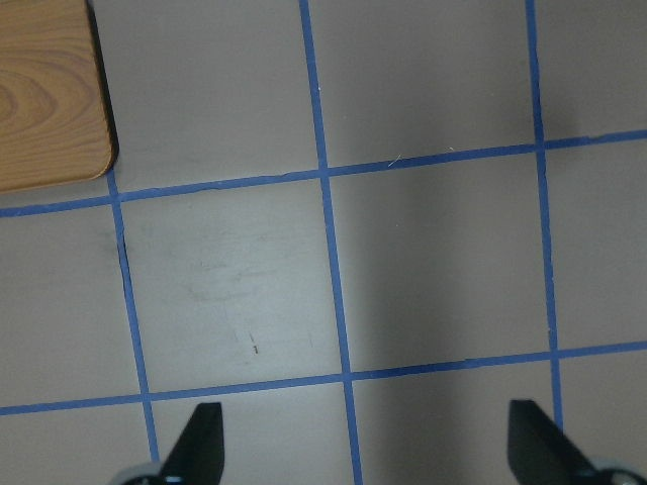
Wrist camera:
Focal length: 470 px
Input: I want to know how far the spot at pixel (282, 267) is from the camera. I need it in meters.
Output: 0.538
Input: Between the spot at pixel (538, 410) and the spot at pixel (194, 317), what's closest to the camera?
Output: spot at pixel (538, 410)
Input: How much distance separates the camera from the spot at pixel (425, 192) in meters?
Output: 0.526
Input: Range to the spot at pixel (218, 344) in meters?
Output: 0.549
